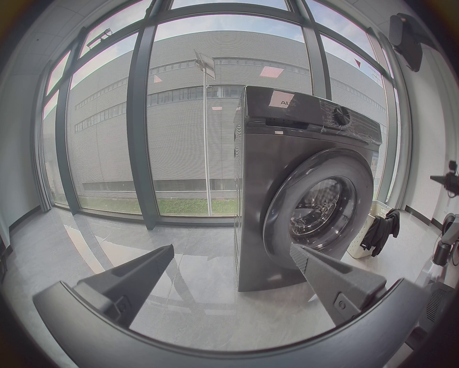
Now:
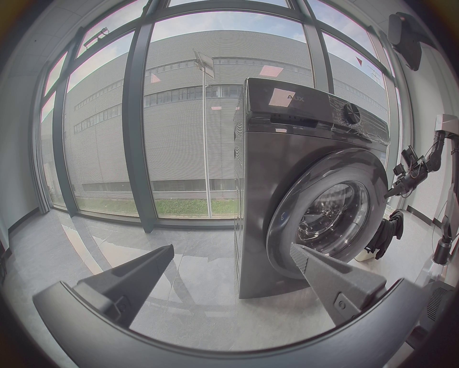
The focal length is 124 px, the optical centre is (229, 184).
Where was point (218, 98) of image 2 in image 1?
[219, 98]
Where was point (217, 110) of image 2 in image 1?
[217, 110]
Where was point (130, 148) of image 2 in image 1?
[133, 147]
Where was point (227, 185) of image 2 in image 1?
[227, 185]
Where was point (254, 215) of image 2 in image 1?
[252, 209]
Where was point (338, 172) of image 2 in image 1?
[328, 169]
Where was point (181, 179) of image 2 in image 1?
[182, 177]
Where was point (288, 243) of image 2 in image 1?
[283, 235]
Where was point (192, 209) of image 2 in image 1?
[192, 207]
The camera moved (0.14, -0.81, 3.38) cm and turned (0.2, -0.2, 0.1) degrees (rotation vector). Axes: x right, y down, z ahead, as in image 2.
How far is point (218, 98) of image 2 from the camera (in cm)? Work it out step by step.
Match in image 1: (219, 98)
Lens distortion: too large to triangulate
Depth by eye ≈ 77.3 cm
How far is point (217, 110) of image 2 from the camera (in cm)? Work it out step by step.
Match in image 1: (217, 110)
Lens distortion: too large to triangulate
Depth by eye ≈ 79.9 cm
